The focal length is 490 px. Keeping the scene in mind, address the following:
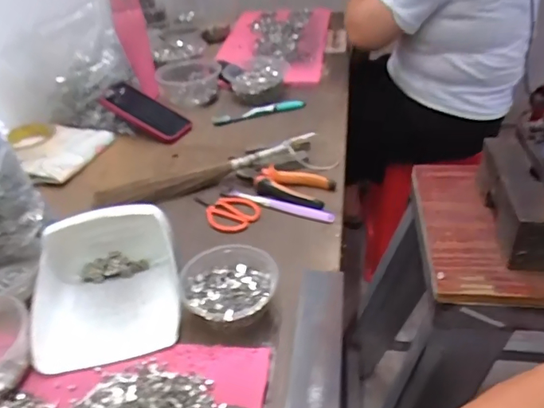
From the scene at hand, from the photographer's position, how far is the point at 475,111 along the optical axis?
1254 millimetres

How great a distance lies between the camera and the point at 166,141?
90.9 centimetres

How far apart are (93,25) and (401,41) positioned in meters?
0.717

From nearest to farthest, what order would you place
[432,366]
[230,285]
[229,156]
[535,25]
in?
[230,285] < [432,366] < [229,156] < [535,25]

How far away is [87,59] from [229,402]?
0.726 m

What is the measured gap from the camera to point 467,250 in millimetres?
656

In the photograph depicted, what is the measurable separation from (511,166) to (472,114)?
61.0 cm

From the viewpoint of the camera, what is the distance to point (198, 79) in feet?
3.395

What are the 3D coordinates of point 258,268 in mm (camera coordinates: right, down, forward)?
(-16, 74, 560)

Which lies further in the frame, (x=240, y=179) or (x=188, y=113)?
(x=188, y=113)

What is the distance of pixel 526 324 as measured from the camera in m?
0.615

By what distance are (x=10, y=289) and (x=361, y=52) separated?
111.8 cm

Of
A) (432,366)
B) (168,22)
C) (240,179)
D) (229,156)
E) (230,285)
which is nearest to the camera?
(230,285)

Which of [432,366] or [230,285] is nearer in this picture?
[230,285]

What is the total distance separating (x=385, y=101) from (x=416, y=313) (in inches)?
21.36

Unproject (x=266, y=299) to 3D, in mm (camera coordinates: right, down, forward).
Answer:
(-6, 100, 511)

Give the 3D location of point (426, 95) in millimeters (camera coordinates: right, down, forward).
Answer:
(397, -279, 1243)

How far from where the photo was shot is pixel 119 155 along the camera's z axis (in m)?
0.843

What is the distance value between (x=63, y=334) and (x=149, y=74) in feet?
2.081

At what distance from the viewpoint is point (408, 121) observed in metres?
1.298

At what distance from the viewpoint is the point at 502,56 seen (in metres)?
1.120

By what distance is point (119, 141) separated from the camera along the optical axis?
2.903 ft

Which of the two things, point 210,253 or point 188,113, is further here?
point 188,113
